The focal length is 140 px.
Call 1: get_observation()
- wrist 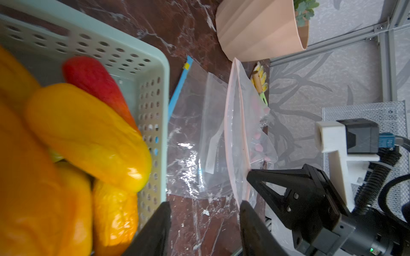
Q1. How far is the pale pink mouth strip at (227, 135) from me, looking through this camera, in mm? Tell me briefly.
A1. About 215 millimeters.

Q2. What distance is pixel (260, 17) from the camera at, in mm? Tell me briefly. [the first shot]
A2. I'd say 293 millimeters.

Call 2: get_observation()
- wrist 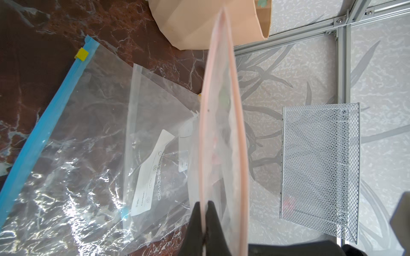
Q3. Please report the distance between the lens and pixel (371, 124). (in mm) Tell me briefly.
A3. The depth is 448 millimeters.

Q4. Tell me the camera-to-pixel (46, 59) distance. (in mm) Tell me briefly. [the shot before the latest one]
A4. That's 159 millimeters.

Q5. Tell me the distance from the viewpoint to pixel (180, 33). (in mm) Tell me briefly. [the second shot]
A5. Estimated at 264 millimeters.

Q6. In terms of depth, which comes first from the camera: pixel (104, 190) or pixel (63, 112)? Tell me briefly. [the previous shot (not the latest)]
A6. I'd say pixel (63, 112).

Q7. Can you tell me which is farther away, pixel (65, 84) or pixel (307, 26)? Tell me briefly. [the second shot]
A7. It's pixel (307, 26).

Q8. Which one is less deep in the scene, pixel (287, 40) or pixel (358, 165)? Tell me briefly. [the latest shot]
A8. Pixel (358, 165) is nearer.

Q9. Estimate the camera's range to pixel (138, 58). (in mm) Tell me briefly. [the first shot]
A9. Looks like 174 millimeters.

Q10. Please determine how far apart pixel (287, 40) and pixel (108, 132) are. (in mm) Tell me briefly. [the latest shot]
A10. The distance is about 659 millimeters.

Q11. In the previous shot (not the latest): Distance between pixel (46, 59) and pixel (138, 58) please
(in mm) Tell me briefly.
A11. It comes to 96 millimeters.

